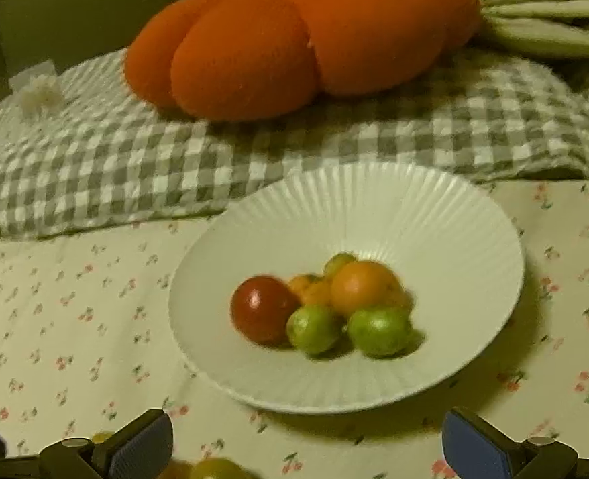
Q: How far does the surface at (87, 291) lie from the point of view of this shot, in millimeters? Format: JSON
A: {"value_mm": 400}
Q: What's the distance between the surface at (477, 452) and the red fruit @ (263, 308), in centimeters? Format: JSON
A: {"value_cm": 18.3}
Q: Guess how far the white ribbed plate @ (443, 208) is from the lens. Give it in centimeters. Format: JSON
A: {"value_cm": 32.3}
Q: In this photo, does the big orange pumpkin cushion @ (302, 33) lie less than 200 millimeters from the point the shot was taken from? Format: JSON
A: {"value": false}
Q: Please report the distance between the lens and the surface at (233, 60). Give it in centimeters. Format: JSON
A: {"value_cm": 38.3}
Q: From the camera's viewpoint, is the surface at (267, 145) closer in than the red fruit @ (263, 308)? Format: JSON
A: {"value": false}
